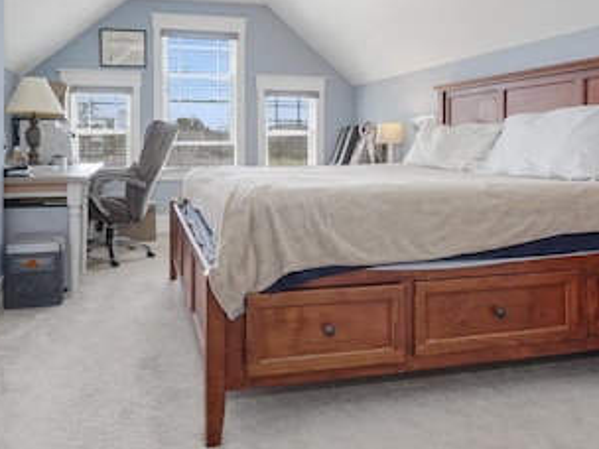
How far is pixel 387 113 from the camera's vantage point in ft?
18.6

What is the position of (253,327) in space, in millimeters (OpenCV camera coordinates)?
(-177, 358, 1843)

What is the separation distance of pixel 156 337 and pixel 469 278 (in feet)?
5.33

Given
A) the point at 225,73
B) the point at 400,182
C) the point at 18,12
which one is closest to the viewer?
the point at 400,182

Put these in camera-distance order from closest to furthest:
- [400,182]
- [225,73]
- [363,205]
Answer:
[363,205]
[400,182]
[225,73]

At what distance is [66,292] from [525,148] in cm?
309

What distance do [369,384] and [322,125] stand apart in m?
4.59

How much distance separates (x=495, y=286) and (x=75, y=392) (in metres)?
1.80

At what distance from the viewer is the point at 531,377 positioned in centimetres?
242

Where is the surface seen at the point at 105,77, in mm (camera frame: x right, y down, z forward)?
(-2258, -1709, 5401)

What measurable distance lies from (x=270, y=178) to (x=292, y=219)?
0.73 metres

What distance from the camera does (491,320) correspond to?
219cm

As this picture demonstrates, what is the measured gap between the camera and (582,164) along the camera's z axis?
8.64 ft

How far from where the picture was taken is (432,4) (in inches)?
159

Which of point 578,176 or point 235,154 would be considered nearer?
point 578,176

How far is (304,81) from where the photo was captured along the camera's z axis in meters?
6.24

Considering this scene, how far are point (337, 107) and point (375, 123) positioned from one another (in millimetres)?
793

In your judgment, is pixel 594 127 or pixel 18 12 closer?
pixel 594 127

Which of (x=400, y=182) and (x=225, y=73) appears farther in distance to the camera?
(x=225, y=73)

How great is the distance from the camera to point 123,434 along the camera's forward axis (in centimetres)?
184

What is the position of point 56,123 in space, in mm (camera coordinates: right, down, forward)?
(-2409, -1009, 4614)

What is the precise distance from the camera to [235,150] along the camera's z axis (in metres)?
6.19

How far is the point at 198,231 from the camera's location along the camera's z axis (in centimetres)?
254
